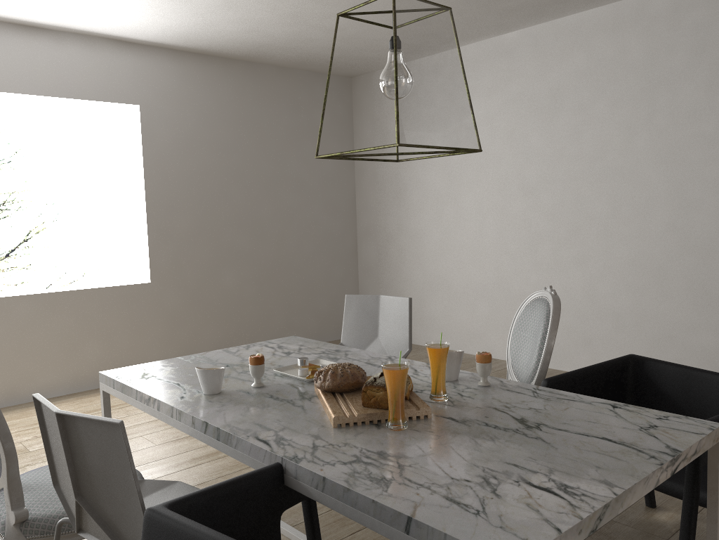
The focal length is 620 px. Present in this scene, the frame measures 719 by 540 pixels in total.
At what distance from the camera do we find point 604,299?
13.3 ft

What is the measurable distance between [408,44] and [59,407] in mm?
3391

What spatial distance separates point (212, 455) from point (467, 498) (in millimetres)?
2080

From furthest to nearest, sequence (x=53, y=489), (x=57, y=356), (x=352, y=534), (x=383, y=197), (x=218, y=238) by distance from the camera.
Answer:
(x=383, y=197) > (x=218, y=238) > (x=57, y=356) > (x=352, y=534) > (x=53, y=489)

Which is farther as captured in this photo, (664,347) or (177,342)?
(177,342)

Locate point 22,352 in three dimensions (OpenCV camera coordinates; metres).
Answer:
(-2.15, 0.53, 3.97)

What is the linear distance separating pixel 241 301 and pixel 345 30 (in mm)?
2207

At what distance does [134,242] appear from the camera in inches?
190

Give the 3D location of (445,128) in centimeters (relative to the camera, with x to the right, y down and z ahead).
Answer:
(21, -34, 151)

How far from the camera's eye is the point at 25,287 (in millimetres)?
4333

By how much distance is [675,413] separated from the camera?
204cm

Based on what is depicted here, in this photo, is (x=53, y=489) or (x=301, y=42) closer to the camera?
(x=53, y=489)

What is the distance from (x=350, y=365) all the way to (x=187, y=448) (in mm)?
1620

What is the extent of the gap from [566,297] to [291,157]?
2513mm

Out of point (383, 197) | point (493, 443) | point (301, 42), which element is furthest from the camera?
point (383, 197)

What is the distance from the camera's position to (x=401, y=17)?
1447mm

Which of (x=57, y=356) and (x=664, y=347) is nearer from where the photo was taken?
(x=664, y=347)

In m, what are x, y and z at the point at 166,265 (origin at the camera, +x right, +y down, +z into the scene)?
(-1.42, -0.03, 4.58)

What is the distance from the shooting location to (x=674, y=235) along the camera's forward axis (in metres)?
3.69

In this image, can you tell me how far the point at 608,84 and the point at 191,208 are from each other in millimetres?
3023

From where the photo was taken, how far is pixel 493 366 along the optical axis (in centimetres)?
450

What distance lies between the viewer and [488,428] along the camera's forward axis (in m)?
1.53

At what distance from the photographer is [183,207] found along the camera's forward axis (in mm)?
4654
